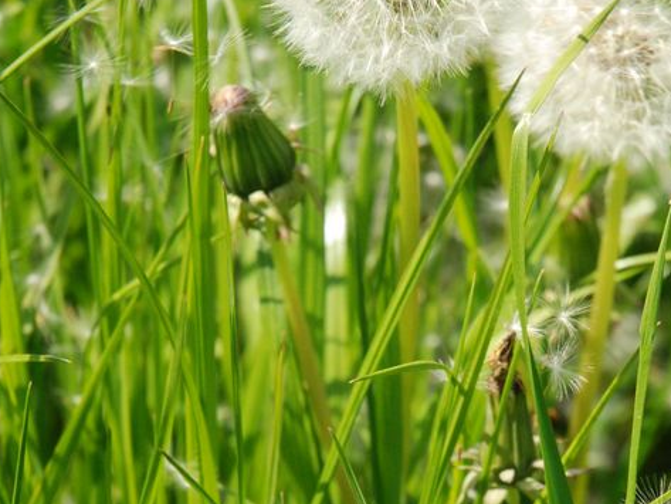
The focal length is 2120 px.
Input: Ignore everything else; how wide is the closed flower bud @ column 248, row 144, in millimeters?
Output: 12 mm wide.
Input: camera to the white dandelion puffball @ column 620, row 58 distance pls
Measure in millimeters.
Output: It's 414 mm away.
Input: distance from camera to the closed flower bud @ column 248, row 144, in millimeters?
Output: Approximately 384 mm.
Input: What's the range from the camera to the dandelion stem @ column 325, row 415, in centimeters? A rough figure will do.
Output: It's roughly 41 cm from the lens.
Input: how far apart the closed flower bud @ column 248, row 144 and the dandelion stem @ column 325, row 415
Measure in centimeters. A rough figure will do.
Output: Somewhere around 6 cm.
